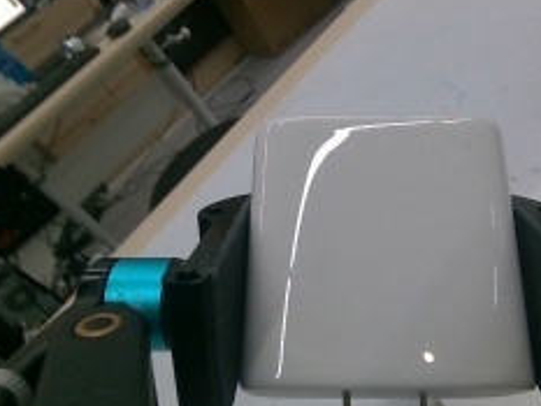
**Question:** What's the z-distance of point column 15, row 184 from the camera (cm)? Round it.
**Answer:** Roughly 240 centimeters.

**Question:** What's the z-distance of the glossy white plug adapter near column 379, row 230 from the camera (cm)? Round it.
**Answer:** Roughly 8 centimeters.

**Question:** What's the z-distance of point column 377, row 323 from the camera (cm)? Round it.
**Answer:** Roughly 7 centimeters.

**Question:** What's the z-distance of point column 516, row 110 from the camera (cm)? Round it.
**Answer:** Roughly 29 centimeters.

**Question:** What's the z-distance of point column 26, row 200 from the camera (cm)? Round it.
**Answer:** Roughly 245 centimeters.

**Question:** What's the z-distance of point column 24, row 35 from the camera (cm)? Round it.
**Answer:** Roughly 217 centimeters.

